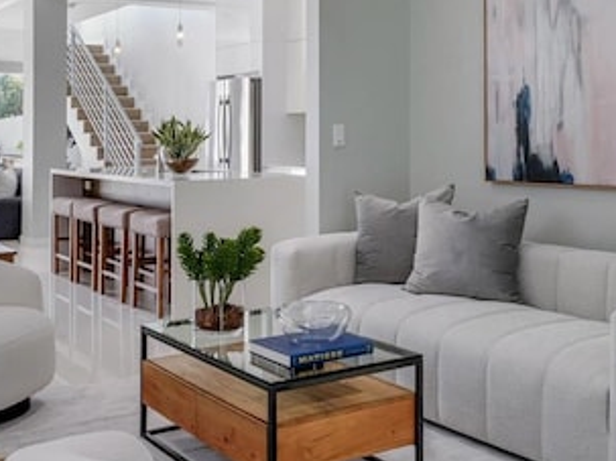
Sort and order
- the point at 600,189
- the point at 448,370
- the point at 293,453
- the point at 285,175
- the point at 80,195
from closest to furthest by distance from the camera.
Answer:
the point at 293,453, the point at 448,370, the point at 600,189, the point at 285,175, the point at 80,195

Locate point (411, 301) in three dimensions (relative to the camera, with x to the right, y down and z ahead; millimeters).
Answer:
(467, 317, 3973)

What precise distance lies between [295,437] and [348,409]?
0.77ft

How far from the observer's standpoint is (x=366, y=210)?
14.9 ft

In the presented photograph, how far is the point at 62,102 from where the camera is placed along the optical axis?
9.36 metres

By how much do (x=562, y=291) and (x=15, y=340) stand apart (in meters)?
2.43

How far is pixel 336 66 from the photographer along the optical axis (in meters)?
4.87

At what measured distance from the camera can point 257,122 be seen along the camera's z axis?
8.57 meters

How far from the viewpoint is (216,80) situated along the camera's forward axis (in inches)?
363

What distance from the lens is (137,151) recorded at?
10099 mm

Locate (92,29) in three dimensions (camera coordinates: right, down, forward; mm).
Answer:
(-3365, -3136, 13014)

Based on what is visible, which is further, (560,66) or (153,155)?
(153,155)

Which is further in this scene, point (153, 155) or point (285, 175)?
point (153, 155)

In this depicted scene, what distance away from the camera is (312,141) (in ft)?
16.1

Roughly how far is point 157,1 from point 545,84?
652 cm

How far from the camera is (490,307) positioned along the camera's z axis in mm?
3848

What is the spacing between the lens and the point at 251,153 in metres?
8.63

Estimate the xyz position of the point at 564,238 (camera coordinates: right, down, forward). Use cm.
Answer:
(129, 3, 444)

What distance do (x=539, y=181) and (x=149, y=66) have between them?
829 cm

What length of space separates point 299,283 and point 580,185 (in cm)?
146

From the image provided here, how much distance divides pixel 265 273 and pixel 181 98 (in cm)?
586

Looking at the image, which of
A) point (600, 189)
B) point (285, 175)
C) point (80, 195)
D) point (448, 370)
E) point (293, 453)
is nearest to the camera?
point (293, 453)

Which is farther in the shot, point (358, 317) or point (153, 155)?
point (153, 155)
